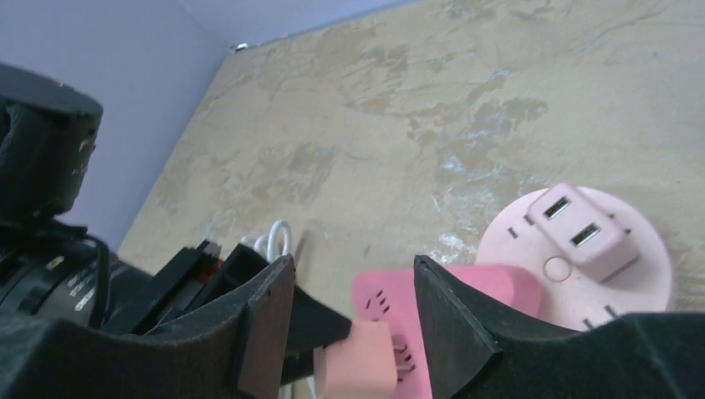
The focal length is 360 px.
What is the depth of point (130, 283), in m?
0.173
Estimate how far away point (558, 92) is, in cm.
29.5
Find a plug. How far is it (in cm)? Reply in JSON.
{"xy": [357, 369], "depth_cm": 20.1}
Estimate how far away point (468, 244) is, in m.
0.277
